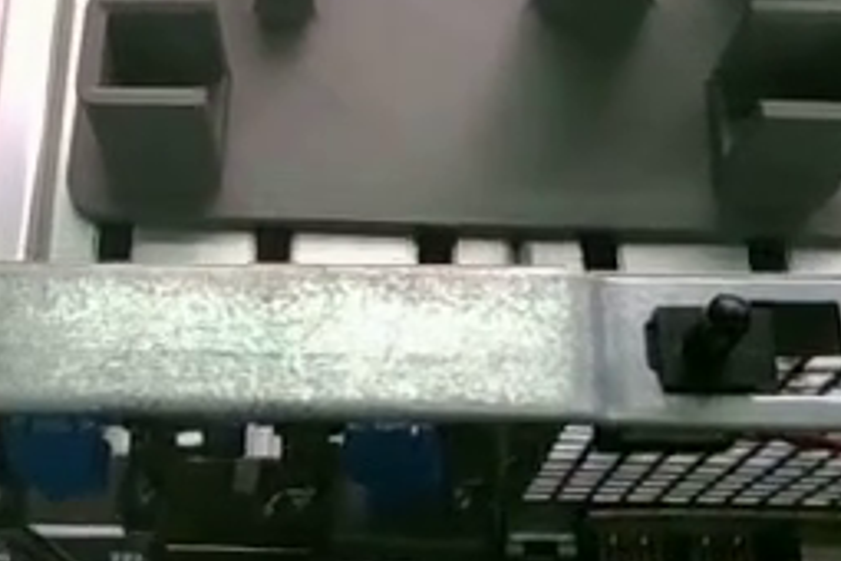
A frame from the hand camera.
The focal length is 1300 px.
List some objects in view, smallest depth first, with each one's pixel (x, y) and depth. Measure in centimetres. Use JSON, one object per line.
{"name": "blue plastic part", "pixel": [400, 470], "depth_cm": 16.0}
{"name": "blue plastic part", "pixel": [57, 460], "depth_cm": 16.2}

